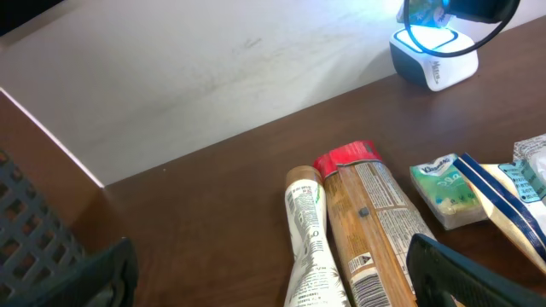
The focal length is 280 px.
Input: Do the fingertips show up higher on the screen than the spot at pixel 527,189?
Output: No
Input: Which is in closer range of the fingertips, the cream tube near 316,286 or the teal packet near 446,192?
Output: The cream tube
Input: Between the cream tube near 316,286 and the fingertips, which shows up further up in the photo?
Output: The fingertips
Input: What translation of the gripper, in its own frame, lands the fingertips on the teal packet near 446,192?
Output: Right: 16.4 cm; down: 7.5 cm; forward: 14.7 cm
